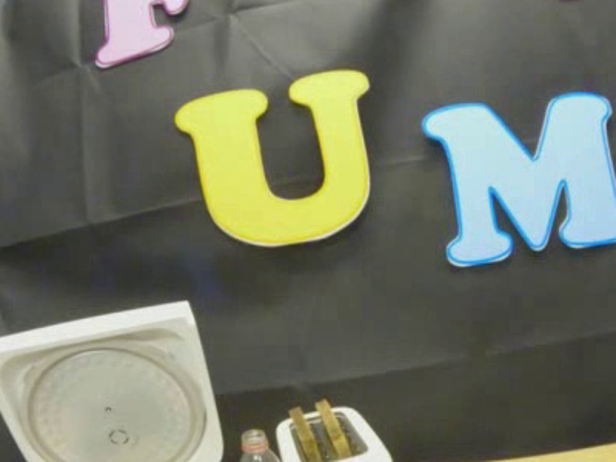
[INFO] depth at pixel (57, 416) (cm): 49.7
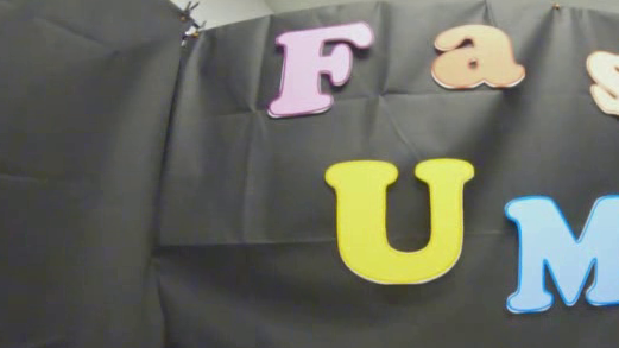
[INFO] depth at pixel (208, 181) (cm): 106.7
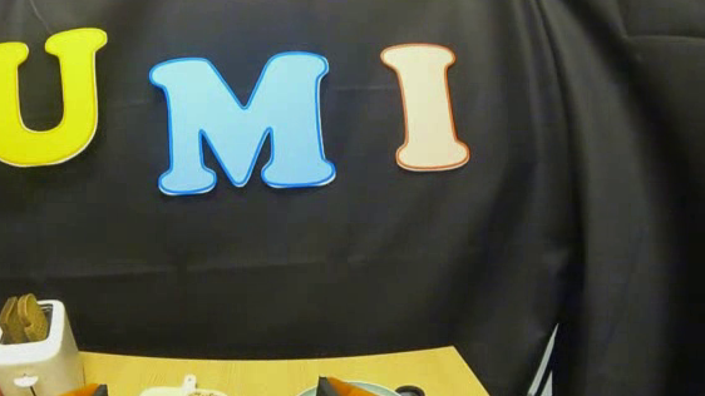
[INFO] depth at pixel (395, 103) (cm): 80.6
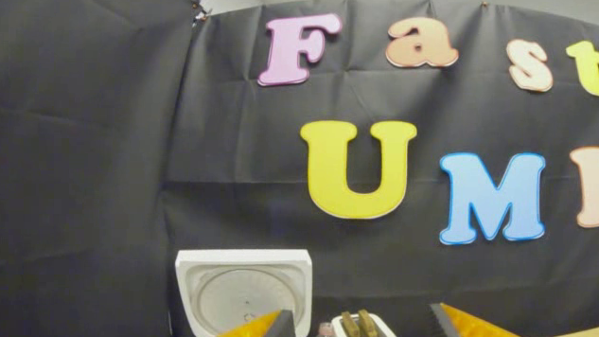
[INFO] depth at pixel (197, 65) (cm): 117.5
